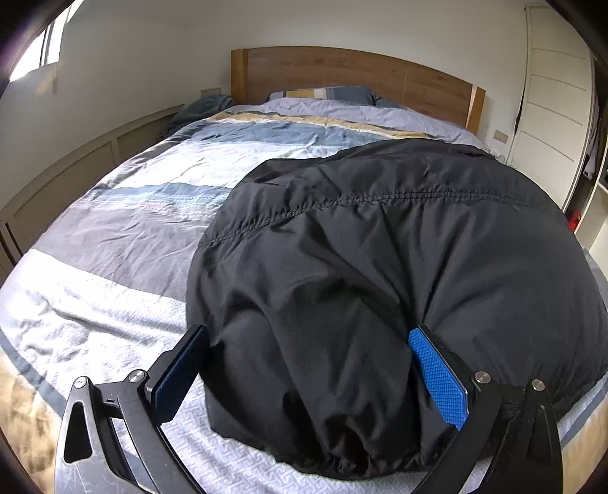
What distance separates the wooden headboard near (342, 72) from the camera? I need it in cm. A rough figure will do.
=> 116 centimeters
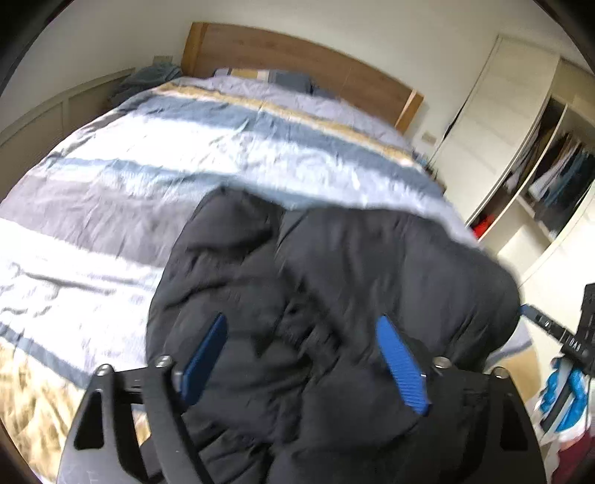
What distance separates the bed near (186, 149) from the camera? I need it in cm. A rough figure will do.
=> 48 centimeters
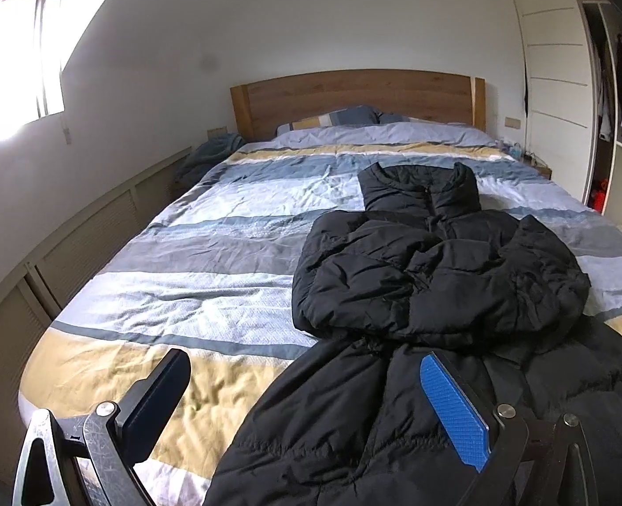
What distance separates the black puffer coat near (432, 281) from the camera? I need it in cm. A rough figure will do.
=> 30 centimeters
